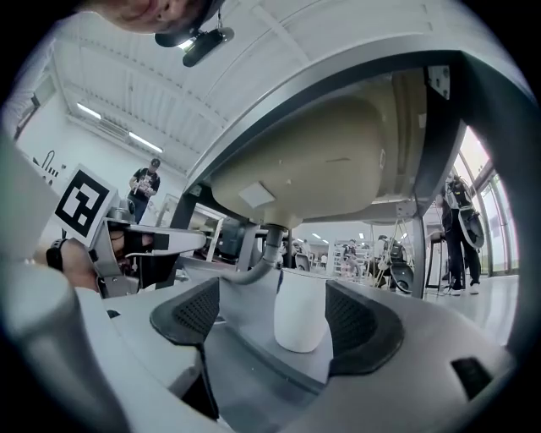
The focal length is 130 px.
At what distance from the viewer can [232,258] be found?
129.2cm

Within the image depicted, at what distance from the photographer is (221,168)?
0.340 metres

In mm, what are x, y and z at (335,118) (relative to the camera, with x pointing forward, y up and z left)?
(135, 131, -85)

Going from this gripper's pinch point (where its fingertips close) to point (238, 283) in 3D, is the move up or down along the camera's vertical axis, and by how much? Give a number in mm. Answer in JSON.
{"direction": "down", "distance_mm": 132}

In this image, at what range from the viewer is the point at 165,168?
3.531m

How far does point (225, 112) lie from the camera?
6.542ft

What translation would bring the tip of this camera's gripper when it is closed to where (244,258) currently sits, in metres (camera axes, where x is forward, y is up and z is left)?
(0.495, -0.147, 0.122)

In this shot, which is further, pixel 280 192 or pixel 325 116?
pixel 280 192

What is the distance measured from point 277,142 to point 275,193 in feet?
0.308

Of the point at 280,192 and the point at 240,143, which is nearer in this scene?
the point at 240,143

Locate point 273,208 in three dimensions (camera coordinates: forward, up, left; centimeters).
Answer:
(29.7, 2.1, -0.5)

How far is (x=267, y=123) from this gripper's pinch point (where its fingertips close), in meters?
0.162

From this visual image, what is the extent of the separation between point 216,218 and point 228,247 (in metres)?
0.460

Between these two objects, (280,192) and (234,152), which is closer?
(234,152)

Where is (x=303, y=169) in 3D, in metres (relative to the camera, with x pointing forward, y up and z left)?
(0.186, 0.073, -0.050)

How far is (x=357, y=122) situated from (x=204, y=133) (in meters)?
3.493

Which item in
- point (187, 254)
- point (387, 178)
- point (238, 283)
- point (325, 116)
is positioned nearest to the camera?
point (325, 116)

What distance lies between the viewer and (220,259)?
4.152 ft

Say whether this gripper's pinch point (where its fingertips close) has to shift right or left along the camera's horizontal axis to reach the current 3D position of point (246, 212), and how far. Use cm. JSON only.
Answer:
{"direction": "left", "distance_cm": 7.4}

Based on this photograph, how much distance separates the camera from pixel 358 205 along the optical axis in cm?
22.6

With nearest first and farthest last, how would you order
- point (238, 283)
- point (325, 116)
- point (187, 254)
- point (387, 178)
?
1. point (325, 116)
2. point (387, 178)
3. point (238, 283)
4. point (187, 254)

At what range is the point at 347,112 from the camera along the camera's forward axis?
0.127 meters

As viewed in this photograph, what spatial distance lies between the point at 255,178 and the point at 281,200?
0.226 ft

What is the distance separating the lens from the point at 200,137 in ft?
8.771

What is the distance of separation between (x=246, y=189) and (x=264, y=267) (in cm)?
18.2

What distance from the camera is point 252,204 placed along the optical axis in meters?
0.307

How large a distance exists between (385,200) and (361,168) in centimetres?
25.8
